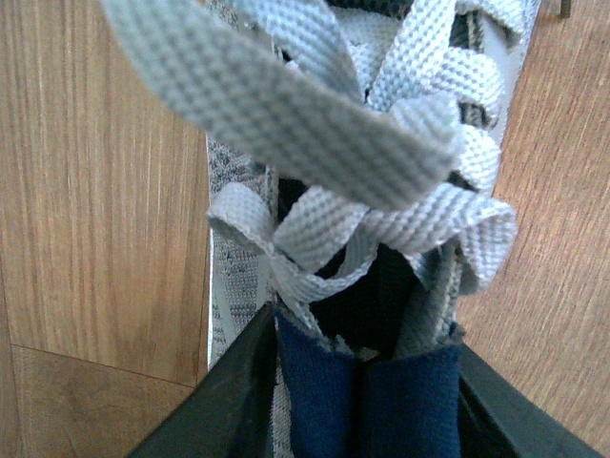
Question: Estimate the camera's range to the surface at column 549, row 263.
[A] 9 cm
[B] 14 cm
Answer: B

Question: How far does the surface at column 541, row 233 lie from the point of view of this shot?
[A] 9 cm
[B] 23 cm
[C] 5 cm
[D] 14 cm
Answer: D

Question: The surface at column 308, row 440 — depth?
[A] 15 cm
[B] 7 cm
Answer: B

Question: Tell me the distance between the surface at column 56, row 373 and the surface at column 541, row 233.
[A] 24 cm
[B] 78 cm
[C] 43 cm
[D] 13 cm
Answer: A

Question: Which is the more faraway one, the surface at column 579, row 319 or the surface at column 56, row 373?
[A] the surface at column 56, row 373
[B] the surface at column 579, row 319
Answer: A

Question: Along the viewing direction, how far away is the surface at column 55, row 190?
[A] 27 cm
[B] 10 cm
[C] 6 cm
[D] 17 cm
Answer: D

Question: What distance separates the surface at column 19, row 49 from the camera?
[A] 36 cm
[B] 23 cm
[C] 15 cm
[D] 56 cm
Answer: C

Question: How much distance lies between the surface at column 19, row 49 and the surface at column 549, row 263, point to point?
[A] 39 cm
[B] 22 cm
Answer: B

